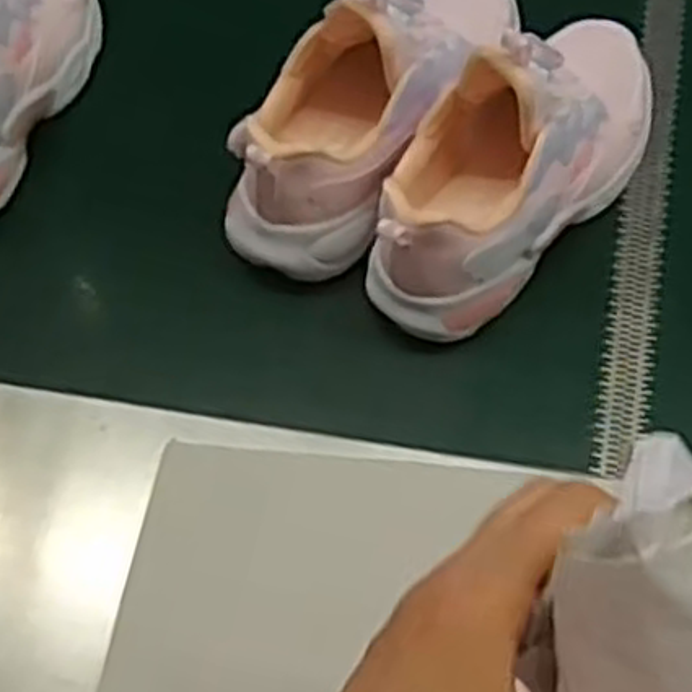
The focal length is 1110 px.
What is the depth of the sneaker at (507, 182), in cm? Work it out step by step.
Edges: (622, 24), (396, 325)
Real size across the line of sight ≈ 19.8 cm
Apparent size = √((622 - 396)² + (325 - 24)²) = 376 px
Distance from the camera = focal length · real size / apparent size = 1110 · 19.8 / 376 = 58.5 cm
